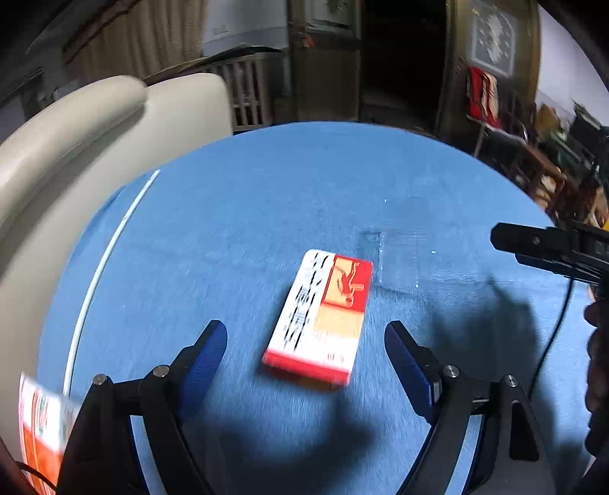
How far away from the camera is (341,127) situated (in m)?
0.446

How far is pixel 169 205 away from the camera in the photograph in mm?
290

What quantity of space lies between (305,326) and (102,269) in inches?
10.83

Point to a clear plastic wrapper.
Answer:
(396,259)

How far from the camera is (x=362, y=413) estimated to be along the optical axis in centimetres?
12.8

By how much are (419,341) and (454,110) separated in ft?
8.450

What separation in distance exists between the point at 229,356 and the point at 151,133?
49.1 cm

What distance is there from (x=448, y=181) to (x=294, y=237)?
0.881 feet

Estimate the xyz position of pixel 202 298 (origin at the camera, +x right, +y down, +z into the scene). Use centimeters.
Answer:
(-9.0, 3.2, 19.2)

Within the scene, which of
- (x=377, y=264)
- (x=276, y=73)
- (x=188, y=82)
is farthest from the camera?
(x=276, y=73)

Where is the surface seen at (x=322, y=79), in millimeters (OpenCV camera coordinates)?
(136, -1369, 1371)

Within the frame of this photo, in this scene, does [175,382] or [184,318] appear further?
[184,318]

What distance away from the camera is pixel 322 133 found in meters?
0.423

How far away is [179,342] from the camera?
0.164 meters

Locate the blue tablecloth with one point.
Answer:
(267, 213)

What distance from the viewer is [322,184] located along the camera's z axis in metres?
0.293

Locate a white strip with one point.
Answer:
(98, 274)

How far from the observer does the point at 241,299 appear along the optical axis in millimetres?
190

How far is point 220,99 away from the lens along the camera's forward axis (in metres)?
0.558

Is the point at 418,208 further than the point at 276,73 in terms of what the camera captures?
No

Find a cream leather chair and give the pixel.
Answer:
(76, 152)
